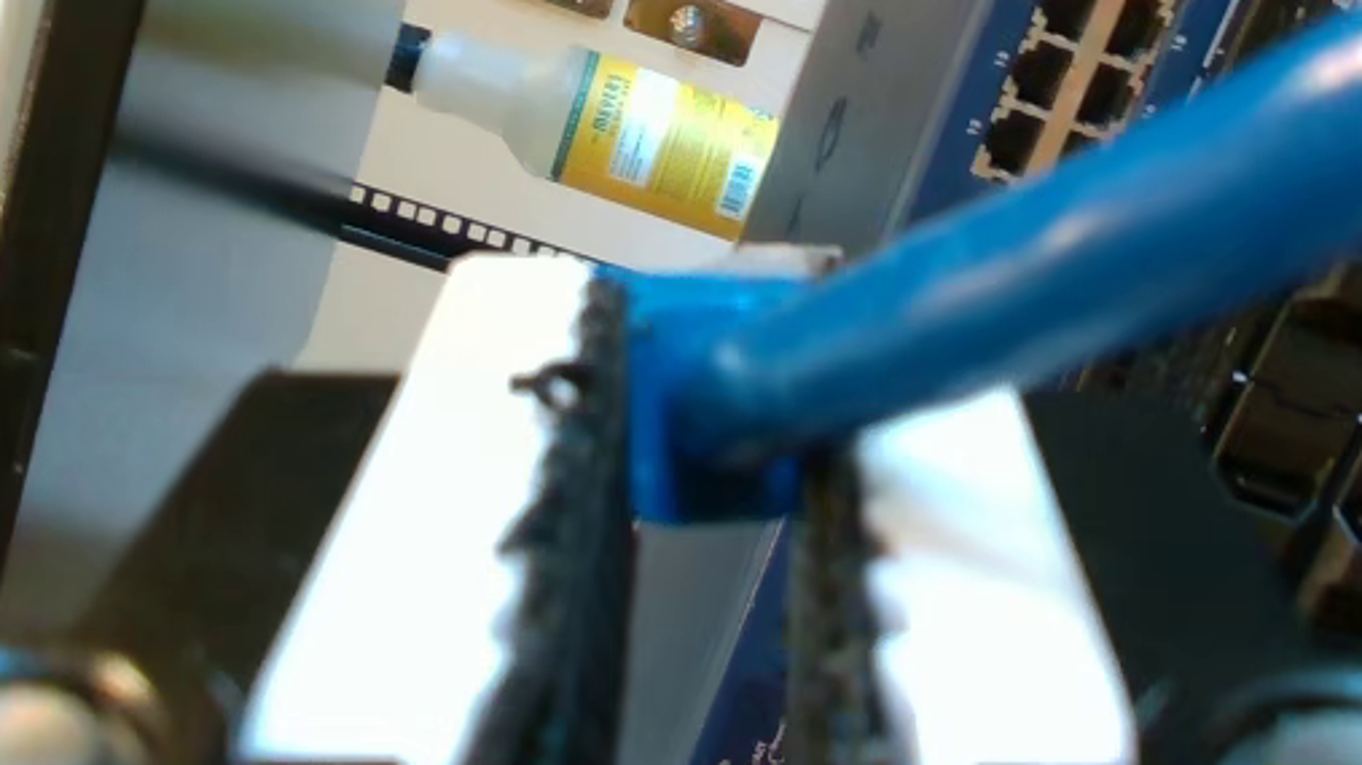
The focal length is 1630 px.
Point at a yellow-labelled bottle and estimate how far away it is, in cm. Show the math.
Position in the image: (586, 119)
Endpoints: (556, 181), (598, 54)
Span in pixels = √((598 - 556)² + (181 - 54)²) = 134 px
Actual span ≈ 6.6 cm
Depth = focal length · actual span / span in pixels = 1630 · 6.6 / 134 = 80.3 cm
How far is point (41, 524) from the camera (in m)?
0.35
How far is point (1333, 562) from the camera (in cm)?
34.1
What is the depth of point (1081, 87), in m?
0.32
